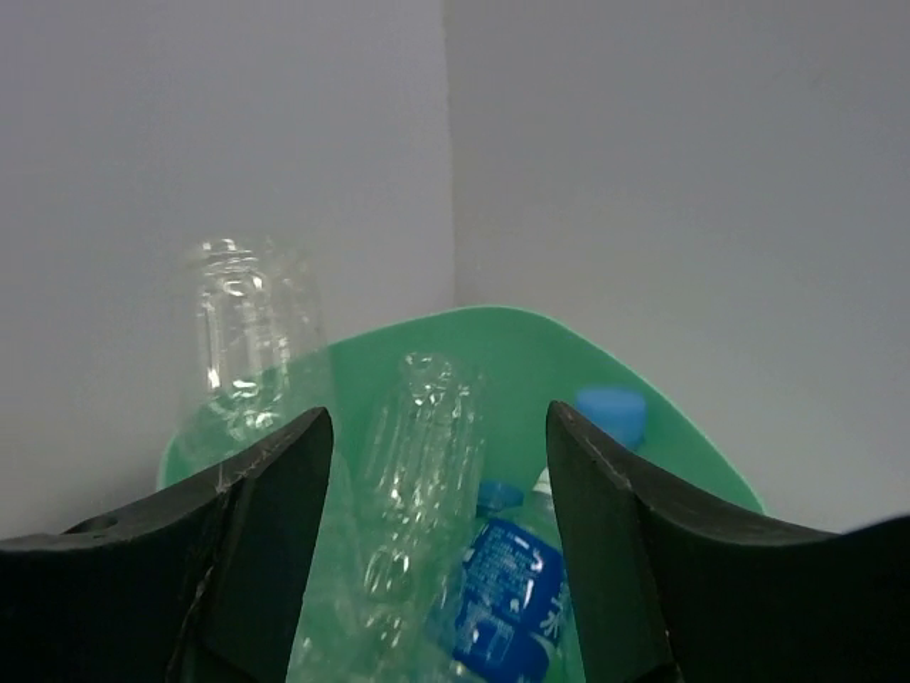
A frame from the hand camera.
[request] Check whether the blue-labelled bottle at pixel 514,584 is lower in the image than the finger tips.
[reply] yes
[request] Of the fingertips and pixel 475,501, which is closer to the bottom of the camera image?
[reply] pixel 475,501
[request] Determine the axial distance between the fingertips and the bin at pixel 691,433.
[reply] 45 millimetres
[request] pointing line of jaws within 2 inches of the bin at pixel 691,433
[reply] no
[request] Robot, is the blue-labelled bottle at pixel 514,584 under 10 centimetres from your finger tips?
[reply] no
